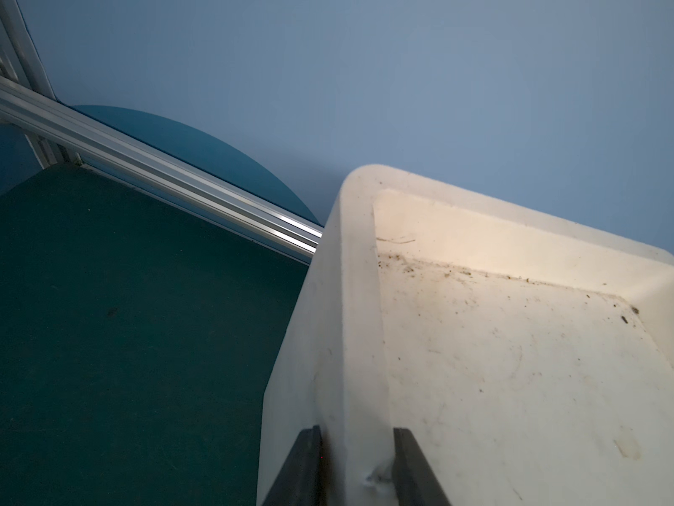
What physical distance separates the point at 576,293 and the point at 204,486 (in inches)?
13.38

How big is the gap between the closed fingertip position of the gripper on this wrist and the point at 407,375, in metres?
0.037

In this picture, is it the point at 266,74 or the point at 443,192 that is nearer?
the point at 443,192

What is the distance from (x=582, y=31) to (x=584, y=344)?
218 mm

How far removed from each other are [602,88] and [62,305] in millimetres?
540

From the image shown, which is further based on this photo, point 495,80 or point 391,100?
point 391,100

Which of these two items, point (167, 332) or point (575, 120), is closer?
point (575, 120)

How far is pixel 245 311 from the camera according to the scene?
0.360m

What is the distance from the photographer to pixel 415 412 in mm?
113

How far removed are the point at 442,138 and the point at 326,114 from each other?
0.125m

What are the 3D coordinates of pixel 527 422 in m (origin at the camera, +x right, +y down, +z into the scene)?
(0.090, 0.074, 0.121)

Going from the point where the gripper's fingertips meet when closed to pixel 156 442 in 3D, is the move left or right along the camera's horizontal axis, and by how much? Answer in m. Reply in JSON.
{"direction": "left", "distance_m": 0.172}

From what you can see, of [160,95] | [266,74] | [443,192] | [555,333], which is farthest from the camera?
[160,95]

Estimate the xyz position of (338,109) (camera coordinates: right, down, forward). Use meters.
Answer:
(0.004, -0.139, 0.305)

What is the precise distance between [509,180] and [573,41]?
0.114 meters

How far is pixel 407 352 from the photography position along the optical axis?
4.94 inches

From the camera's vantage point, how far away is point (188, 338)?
32.5cm

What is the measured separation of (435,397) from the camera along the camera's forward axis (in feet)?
0.387

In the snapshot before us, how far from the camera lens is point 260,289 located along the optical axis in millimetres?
384

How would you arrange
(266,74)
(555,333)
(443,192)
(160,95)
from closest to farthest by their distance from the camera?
(443,192)
(555,333)
(266,74)
(160,95)

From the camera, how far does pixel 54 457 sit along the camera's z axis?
0.243m

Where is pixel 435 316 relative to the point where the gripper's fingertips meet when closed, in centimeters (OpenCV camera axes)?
(4.3, -2.5, 4.8)

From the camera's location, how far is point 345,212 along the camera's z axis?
114 millimetres

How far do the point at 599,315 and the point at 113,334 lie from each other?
0.432 metres

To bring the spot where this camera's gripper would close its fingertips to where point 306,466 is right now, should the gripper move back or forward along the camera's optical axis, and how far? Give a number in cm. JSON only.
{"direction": "back", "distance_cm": 2.1}

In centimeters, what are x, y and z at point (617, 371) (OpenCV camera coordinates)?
(17.0, 6.7, 15.4)

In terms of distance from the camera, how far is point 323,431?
84 mm
